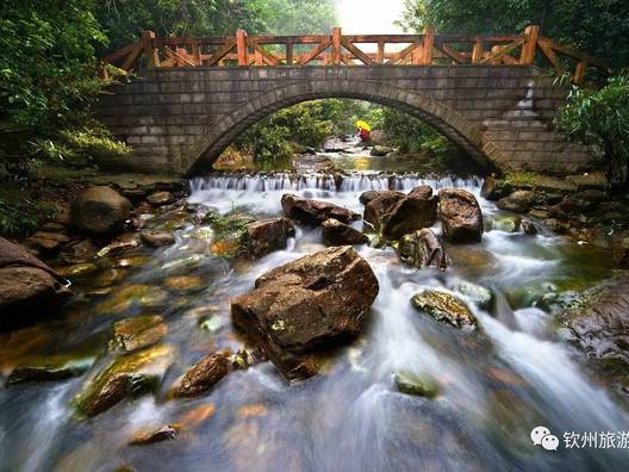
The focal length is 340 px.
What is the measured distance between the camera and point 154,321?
4.56m

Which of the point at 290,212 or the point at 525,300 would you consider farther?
the point at 290,212

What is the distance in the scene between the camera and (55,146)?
20.0ft

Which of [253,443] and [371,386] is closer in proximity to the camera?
[253,443]

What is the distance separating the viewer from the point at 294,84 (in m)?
9.72

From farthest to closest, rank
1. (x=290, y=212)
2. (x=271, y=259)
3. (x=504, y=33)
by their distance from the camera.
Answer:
(x=504, y=33), (x=290, y=212), (x=271, y=259)

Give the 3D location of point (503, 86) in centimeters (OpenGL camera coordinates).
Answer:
(524, 416, -972)

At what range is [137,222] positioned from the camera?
7766mm

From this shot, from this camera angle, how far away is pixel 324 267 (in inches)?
169

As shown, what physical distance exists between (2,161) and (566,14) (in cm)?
1500

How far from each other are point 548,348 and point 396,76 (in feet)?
26.1

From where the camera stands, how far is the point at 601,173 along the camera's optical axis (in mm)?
9637

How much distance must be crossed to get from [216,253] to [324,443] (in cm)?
442

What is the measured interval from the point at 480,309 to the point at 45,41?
7.50 meters

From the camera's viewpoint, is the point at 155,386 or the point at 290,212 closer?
the point at 155,386

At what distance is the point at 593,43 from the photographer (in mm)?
10026

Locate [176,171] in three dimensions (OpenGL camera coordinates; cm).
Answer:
(-432, 203, -1048)

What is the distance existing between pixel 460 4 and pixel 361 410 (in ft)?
46.4

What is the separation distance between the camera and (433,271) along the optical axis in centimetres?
590

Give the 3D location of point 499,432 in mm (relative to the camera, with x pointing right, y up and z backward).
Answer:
(1711, -1817, -3233)

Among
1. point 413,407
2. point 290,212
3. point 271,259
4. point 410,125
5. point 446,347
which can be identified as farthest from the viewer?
point 410,125

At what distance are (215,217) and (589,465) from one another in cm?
757

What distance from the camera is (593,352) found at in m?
4.02
